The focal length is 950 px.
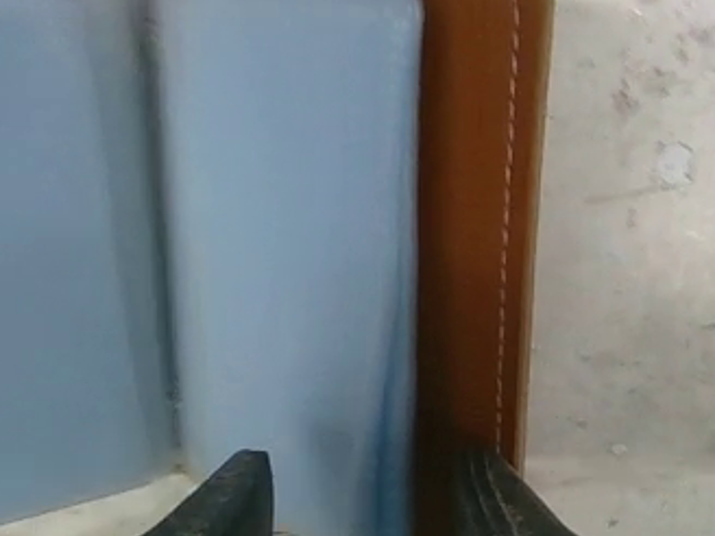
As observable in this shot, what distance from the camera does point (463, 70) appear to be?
0.481ft

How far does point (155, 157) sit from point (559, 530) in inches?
3.94

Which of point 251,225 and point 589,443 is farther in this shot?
point 589,443

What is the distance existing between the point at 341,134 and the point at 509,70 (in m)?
0.027

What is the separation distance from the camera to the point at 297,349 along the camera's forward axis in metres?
0.162

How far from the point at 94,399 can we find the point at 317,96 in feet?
0.236

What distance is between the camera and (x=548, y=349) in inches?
7.28

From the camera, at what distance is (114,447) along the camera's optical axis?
0.594ft

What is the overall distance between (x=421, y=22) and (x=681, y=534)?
0.121m

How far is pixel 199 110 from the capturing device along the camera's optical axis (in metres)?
0.159

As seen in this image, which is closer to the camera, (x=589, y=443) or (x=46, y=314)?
(x=46, y=314)

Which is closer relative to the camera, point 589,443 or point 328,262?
point 328,262

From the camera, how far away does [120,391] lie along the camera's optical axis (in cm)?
17.8

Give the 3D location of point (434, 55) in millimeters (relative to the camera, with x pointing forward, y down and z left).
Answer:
(147, -32, -12)

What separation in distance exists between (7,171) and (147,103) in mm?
26

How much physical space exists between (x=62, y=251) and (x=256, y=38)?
0.166 ft

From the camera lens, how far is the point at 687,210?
0.568 ft

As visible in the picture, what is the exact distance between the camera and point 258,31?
5.90 inches

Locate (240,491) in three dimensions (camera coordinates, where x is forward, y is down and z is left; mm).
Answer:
(121, 29, 15)

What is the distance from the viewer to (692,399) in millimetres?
184

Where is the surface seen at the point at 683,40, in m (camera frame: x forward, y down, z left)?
(0.165, -0.039, -0.057)
